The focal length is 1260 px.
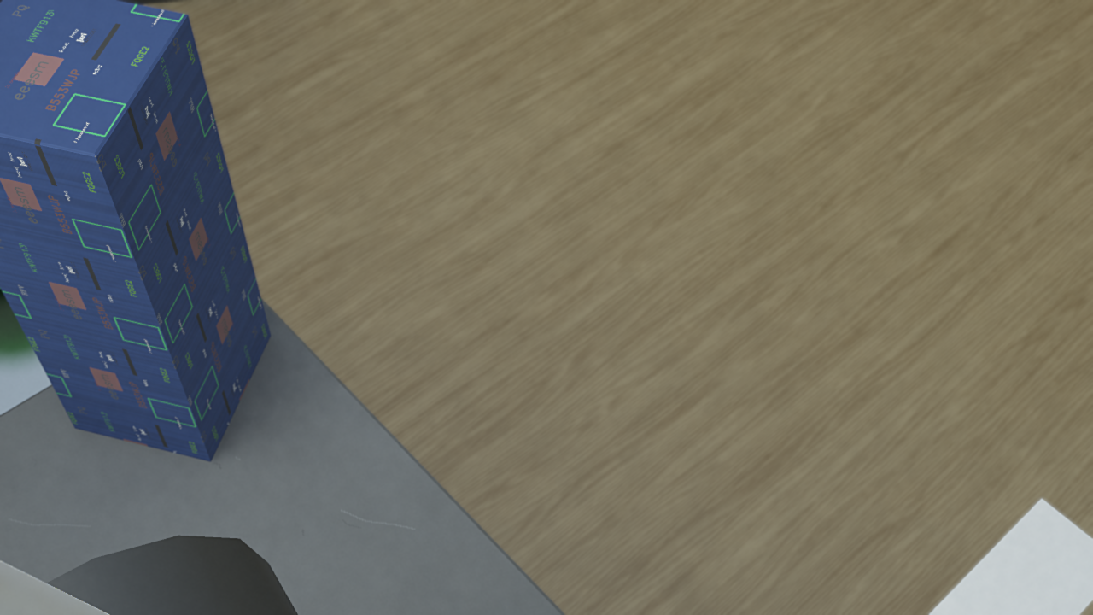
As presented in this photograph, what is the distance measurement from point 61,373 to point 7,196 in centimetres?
11.6

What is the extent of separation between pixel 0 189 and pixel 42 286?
0.181 feet

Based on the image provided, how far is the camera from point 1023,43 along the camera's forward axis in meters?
2.068

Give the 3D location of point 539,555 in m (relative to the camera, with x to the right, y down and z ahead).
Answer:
(-0.009, 0.295, 1.503)

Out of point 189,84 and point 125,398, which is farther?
point 125,398

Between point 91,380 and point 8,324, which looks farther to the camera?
point 8,324

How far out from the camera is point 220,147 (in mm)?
492

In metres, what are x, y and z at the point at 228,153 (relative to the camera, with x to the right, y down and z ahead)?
(-0.472, -0.229, 1.876)

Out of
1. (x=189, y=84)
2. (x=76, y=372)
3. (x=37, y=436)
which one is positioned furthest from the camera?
(x=37, y=436)

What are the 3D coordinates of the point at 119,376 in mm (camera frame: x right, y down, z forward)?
(-174, 28, 513)

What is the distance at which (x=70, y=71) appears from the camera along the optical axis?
421 mm

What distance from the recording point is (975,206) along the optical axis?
1853mm

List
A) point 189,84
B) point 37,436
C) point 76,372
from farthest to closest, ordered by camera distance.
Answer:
point 37,436, point 76,372, point 189,84

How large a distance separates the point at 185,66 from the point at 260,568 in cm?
19.5

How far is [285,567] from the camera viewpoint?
0.528m

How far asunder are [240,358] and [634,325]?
117.2cm

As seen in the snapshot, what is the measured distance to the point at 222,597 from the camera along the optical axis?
12.43 inches

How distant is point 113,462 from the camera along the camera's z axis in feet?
1.822

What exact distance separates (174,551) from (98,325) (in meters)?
0.192

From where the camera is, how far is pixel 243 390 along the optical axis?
577mm

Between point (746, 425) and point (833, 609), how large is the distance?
260 mm

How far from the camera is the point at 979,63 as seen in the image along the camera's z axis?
2036 millimetres
